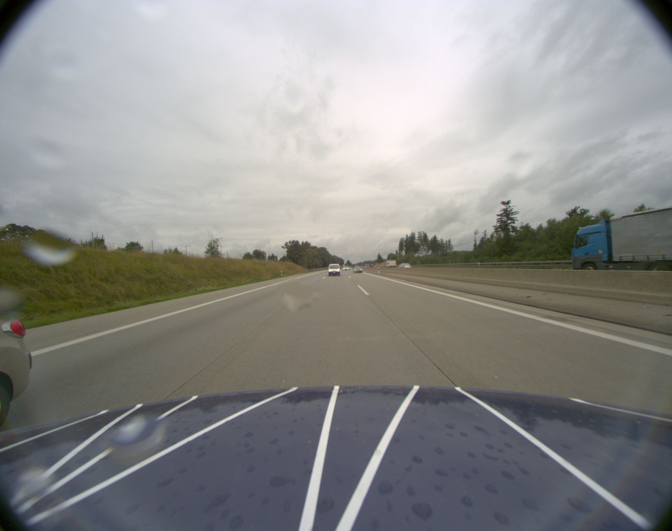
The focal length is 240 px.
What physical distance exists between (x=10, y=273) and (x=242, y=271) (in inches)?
957

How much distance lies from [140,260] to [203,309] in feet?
47.1

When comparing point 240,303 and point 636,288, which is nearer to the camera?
point 636,288

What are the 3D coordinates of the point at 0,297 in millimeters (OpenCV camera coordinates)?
(-3578, 310, 2507)

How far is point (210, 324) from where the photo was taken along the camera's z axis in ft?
23.7

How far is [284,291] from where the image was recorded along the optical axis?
16.0m

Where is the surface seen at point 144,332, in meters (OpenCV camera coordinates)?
(-5.41, 1.79, 6.60)

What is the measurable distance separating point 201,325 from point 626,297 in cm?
1276

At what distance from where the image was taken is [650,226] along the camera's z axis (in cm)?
1354

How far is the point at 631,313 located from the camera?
250 inches

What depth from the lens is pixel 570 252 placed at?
51519 mm

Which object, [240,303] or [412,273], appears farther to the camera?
[412,273]

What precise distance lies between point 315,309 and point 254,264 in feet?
126

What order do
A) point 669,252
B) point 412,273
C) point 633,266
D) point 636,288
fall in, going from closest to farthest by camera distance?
point 636,288
point 669,252
point 633,266
point 412,273

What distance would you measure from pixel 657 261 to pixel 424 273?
14.1 m

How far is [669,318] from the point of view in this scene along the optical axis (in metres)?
5.76

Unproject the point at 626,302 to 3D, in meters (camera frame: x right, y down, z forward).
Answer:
(8.60, 1.03, 7.01)

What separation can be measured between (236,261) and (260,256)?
49.8 ft

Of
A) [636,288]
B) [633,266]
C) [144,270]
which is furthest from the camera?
[144,270]

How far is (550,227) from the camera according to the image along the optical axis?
67053mm

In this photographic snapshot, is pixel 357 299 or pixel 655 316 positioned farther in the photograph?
pixel 357 299

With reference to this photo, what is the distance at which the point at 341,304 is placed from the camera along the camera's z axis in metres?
10.1

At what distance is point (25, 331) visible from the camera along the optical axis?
100 inches
